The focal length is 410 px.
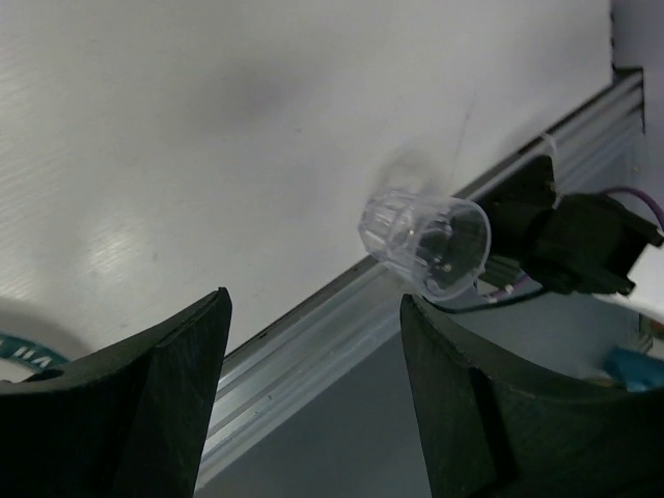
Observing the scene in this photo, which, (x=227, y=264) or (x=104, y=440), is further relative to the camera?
(x=227, y=264)

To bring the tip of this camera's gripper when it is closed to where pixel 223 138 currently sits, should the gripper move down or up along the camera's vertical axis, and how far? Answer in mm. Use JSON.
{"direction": "up", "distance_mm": 101}

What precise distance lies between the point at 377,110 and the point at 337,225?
0.11 metres

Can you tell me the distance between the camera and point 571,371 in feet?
2.22

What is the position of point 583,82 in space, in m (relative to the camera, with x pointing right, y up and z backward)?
(0.295, 0.197, -0.468)

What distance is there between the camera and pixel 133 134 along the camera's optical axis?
0.884 ft

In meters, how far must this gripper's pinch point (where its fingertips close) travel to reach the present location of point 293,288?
0.22

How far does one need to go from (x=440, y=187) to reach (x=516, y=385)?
368 mm

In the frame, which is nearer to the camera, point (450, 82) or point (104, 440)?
point (104, 440)

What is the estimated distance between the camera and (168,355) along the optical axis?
9.5 centimetres

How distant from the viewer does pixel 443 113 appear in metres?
0.39

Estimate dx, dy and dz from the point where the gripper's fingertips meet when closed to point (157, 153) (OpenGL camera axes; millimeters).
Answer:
(-114, 86, -131)

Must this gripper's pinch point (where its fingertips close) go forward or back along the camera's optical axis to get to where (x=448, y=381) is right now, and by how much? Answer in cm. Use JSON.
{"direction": "back", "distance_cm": 6.1}

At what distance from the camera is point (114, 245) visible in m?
0.28

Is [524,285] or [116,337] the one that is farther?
[524,285]

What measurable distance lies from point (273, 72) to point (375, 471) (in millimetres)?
464

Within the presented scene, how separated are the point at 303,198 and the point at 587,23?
0.38m

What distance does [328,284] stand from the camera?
38.4 centimetres

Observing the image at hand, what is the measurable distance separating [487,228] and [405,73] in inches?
5.99

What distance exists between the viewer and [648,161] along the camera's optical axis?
0.57 meters

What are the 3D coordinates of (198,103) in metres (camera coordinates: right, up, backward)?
(-0.092, 0.104, -0.283)

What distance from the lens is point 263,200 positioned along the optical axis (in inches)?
12.90

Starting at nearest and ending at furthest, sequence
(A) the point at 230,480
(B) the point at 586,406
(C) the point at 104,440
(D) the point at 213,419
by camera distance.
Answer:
(B) the point at 586,406 < (C) the point at 104,440 < (D) the point at 213,419 < (A) the point at 230,480

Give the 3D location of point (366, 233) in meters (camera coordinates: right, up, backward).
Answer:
(0.033, 0.016, -0.373)

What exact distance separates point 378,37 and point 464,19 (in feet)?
0.31

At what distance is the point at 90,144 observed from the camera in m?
0.26

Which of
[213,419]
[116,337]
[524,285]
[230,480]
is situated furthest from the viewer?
[524,285]
